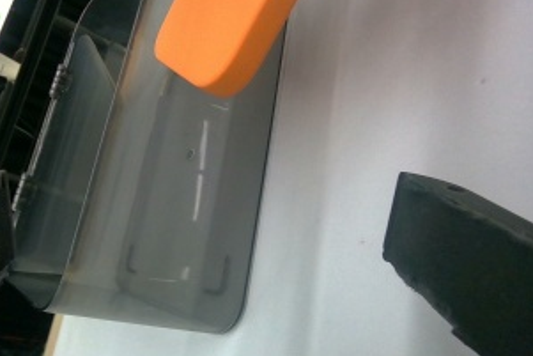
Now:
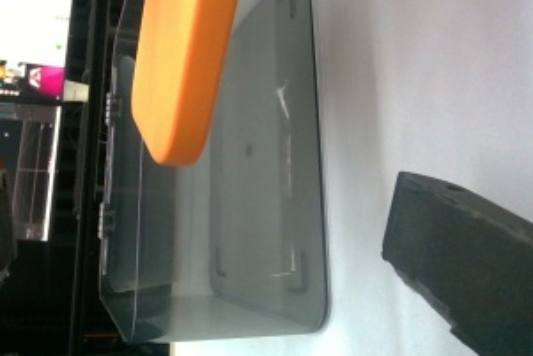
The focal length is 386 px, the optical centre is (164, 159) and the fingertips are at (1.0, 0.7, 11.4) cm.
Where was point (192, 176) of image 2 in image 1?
[118, 175]
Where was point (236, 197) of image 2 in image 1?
[164, 199]
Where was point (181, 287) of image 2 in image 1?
[83, 277]
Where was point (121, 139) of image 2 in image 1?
[60, 116]
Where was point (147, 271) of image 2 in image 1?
[54, 255]
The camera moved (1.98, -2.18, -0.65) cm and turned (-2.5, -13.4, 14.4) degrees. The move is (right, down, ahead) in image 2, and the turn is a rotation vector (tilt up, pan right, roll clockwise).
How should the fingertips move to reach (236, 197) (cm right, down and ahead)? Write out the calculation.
Same point in image 1: (164, 199)
Lens distortion: small
Corrected for the turn = (164, 199) rotated by (2.5, 13.4, -14.4) degrees = (263, 170)
Parallax in x = 263 - 236 = 27 px
Pixels from centre = 263 - 164 = 99 px
Depth = (focal length * move right - pixels from centre * move ahead) / parallax = (386 * 1.98 - 99 * (-0.65)) / 27 = (764.28 - (-64.35)) / 27 = 828.63 / 27 = 30.7 cm
Right of the camera = (x - centre x) * depth / focal length = (236 - 164) * 30.7 / 386 = 5.7 cm
Down from the camera = (y - centre y) * depth / focal length = (197 - 159) * 30.7 / 386 = 3.0 cm
From the fingertips = (right, down, depth) - fingertips = (5.7, 3.0, 30.7) - (1.0, 0.7, 11.4) = (4.7, 2.3, 19.3) cm
Would closing now pinch that exact spot? no
